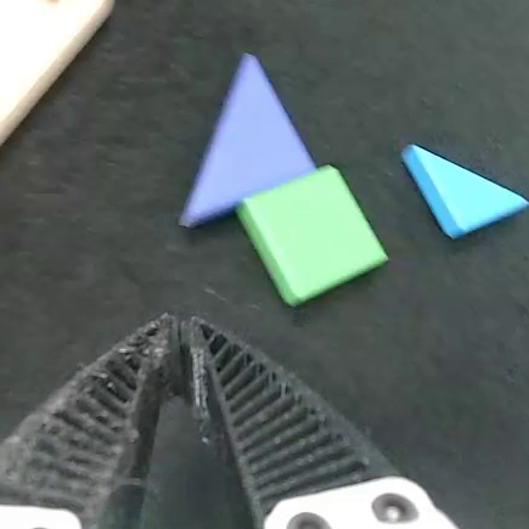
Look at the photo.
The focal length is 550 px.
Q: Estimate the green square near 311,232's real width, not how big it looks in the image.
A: About 0.037 m.
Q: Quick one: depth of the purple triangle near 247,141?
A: It's about 0.178 m away.
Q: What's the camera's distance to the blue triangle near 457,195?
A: Maybe 0.194 m.
